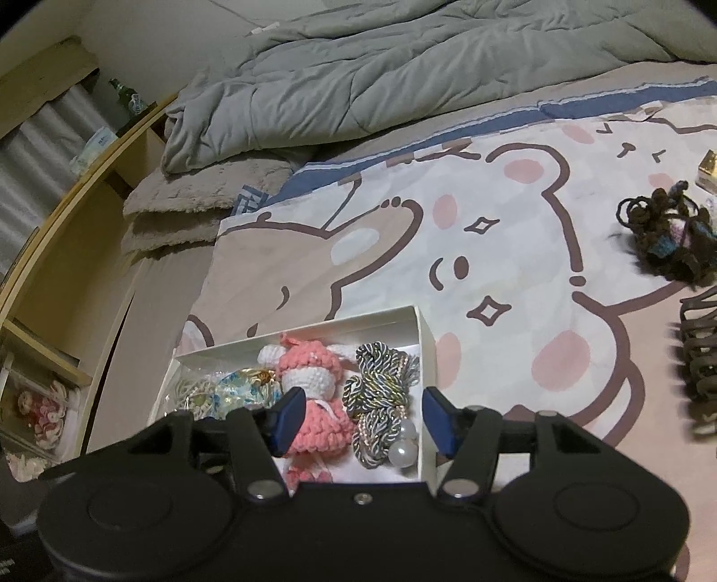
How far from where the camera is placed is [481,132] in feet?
1.282

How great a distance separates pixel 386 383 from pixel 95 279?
0.957m

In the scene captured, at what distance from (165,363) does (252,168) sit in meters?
0.390

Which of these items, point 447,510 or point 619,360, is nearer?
point 447,510

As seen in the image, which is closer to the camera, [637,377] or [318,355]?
[637,377]

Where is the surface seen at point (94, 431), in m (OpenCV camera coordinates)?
(-0.540, 0.241, 0.466)

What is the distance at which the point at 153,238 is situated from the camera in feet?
2.163

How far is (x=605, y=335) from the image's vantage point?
0.196 meters

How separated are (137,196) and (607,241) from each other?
0.816m

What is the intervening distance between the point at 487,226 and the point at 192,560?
327 millimetres

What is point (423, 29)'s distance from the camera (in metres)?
0.526

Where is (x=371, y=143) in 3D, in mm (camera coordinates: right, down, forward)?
(9, -303, 552)

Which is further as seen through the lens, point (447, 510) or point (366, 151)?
point (366, 151)

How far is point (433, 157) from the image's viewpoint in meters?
0.384

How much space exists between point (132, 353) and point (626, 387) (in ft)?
2.403

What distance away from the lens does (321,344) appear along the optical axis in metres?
0.280

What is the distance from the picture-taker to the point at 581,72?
38.0cm

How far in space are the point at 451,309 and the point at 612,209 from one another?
0.189m

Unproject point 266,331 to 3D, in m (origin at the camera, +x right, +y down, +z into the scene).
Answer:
(-0.116, 0.025, 0.380)

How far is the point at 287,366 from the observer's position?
26.4cm

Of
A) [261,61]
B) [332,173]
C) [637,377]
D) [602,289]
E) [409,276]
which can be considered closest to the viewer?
[637,377]

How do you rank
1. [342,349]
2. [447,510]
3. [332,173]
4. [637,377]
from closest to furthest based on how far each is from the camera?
[447,510] < [637,377] < [342,349] < [332,173]

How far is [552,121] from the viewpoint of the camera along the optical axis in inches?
12.77
